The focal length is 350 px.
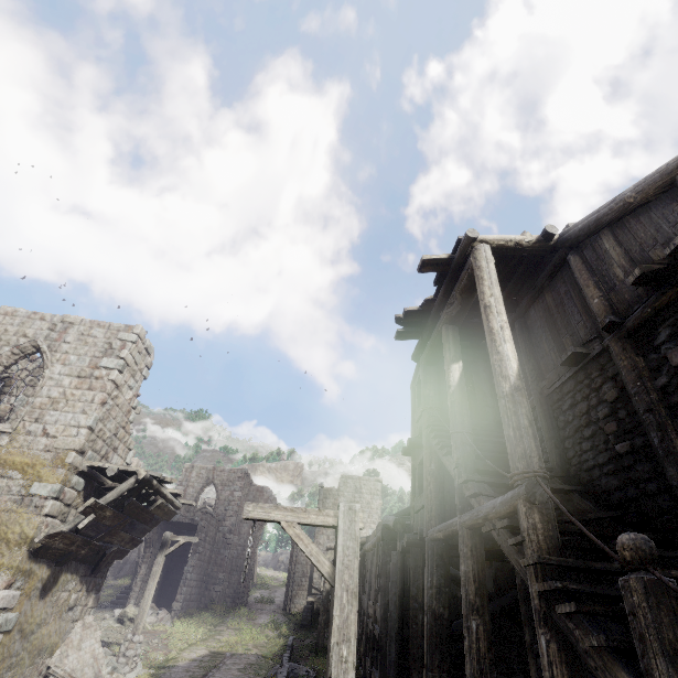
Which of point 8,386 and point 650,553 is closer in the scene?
point 650,553

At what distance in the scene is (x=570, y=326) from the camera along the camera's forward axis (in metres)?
7.62

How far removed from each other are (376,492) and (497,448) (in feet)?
93.3

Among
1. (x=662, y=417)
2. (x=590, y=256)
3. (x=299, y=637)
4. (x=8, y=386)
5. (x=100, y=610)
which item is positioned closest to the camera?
(x=662, y=417)

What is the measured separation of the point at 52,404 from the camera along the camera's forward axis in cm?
1136

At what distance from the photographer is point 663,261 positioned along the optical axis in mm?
5092

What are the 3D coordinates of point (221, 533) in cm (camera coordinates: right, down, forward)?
(-1019, 1685, 3054)

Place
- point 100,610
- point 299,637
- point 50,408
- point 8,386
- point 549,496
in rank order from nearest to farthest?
1. point 549,496
2. point 50,408
3. point 8,386
4. point 299,637
5. point 100,610

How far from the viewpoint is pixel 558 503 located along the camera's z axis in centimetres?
414

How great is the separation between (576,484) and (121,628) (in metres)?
24.4

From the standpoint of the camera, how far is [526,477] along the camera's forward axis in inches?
184

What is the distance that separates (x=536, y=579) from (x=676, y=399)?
3.34 metres

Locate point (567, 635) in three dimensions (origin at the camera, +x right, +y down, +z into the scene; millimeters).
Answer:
(2335, 3033, 3573)

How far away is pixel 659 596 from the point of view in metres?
2.77

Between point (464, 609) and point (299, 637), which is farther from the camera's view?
point (299, 637)

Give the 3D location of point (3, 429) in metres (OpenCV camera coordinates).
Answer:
(-10.10, 2.74, 10.68)

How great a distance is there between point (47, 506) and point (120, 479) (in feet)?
6.42

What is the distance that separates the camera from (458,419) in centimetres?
769

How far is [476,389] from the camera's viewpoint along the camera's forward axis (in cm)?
1101

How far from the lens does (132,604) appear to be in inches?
910

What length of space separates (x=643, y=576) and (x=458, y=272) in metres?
6.77

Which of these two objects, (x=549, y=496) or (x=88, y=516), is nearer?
(x=549, y=496)

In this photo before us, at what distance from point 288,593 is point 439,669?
26584 mm
